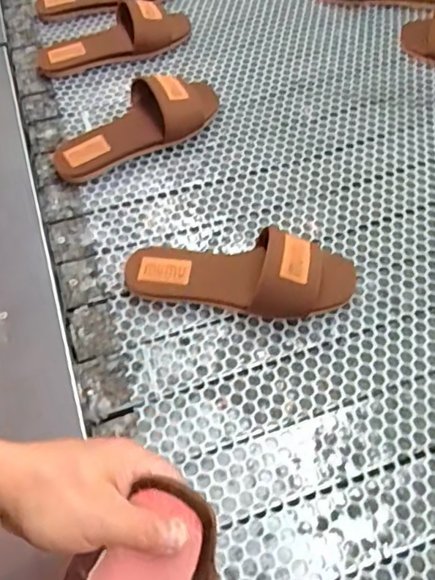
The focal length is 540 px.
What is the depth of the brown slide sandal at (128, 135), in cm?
72.9
